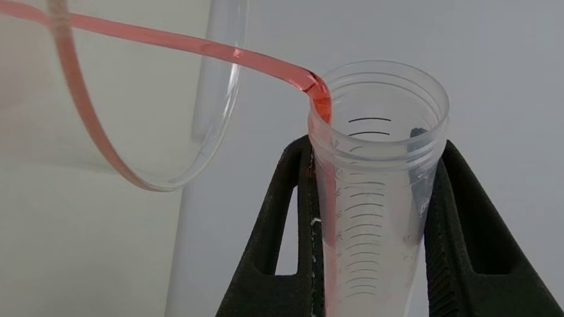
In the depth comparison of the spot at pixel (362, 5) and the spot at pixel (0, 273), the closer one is the spot at pixel (0, 273).
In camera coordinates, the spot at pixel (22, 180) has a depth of 19 cm.
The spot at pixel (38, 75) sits 20 cm from the camera.
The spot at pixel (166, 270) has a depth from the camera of 35 cm.
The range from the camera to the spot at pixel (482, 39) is 33 cm.
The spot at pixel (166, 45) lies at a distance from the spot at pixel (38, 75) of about 12 cm.
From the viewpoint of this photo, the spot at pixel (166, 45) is 31 cm away.
